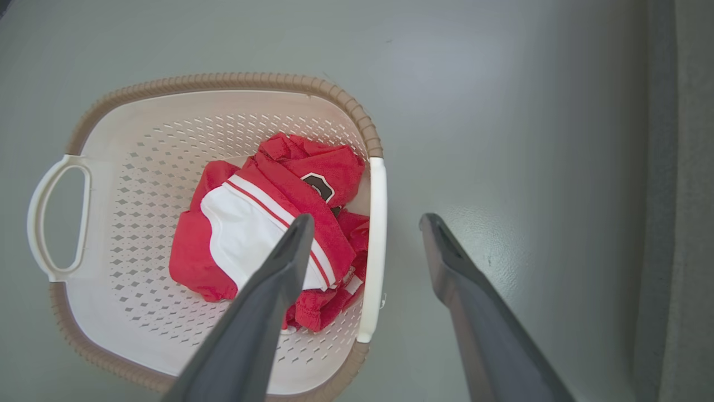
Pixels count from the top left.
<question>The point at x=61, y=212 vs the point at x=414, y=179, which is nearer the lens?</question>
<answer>The point at x=414, y=179</answer>
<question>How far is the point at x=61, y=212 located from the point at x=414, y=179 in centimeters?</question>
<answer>~56.7 cm</answer>
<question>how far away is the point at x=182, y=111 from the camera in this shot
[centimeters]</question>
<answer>~25.7 cm</answer>
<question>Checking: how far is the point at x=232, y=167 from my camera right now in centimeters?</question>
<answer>~30.4 cm</answer>
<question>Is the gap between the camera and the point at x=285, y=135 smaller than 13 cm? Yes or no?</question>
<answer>No</answer>
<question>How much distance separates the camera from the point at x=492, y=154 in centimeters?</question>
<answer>~29.7 cm</answer>
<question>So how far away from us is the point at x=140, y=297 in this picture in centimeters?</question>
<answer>~27.8 cm</answer>
